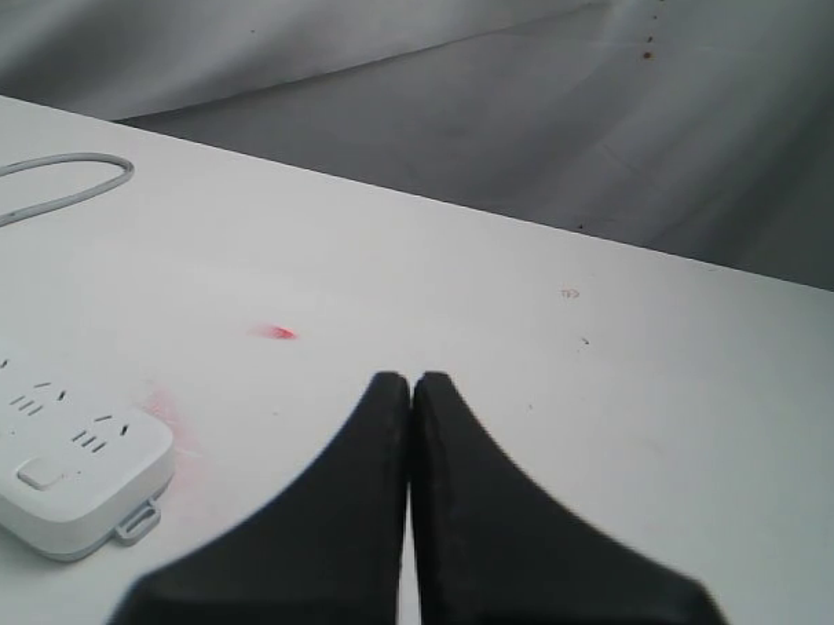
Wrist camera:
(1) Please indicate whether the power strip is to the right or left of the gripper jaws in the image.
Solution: Left.
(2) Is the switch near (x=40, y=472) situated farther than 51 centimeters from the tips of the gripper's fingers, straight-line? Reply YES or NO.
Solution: NO.
